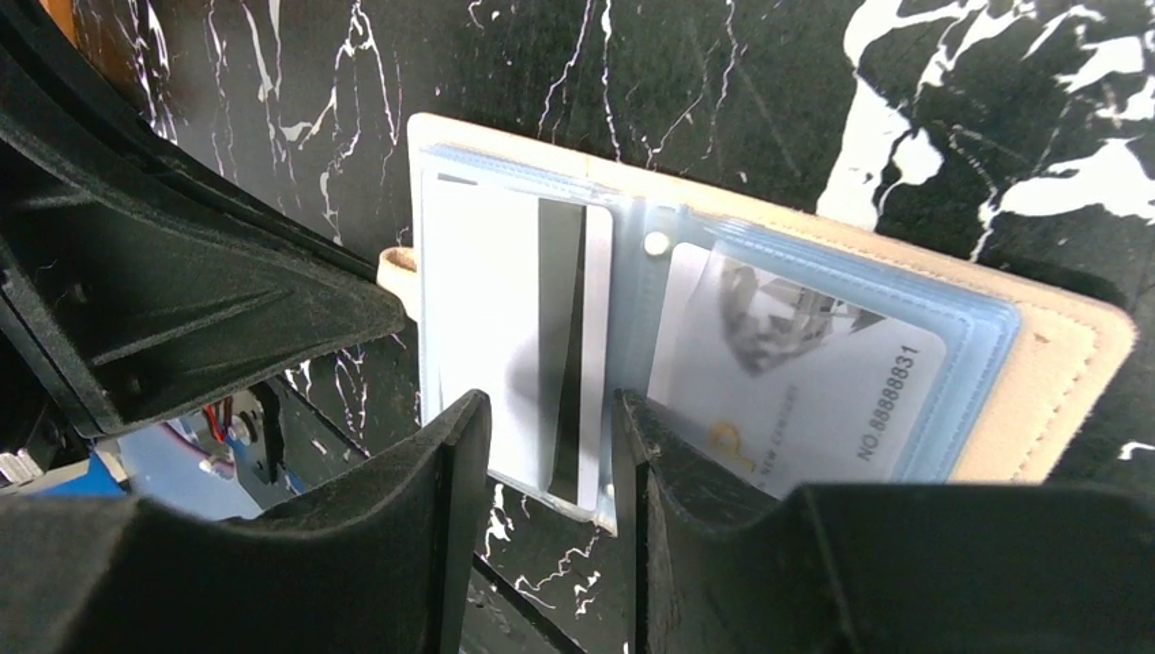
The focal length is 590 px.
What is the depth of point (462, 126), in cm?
15.8
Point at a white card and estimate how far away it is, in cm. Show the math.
Position in the image: (796, 374)
Opposite edges: (656, 342), (908, 434)
Apparent size = √((908 - 656)² + (434 - 342)²) = 268 px
Actual size ≈ 5.3 cm
Distance from the camera = focal length · actual size / apparent size = 590 · 5.3 / 268 = 11.7 cm
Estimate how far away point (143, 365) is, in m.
0.158
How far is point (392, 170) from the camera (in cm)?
18.6
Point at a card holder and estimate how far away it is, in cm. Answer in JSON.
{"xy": [1020, 346], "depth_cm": 9.4}
